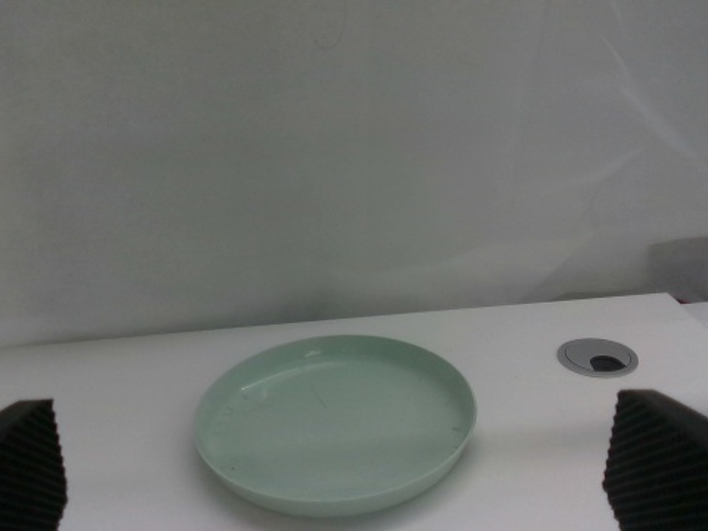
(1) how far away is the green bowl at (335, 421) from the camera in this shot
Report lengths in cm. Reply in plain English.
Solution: I'd say 45.0 cm.
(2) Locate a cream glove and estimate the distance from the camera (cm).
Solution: This image doesn't seem to have a cream glove in it.
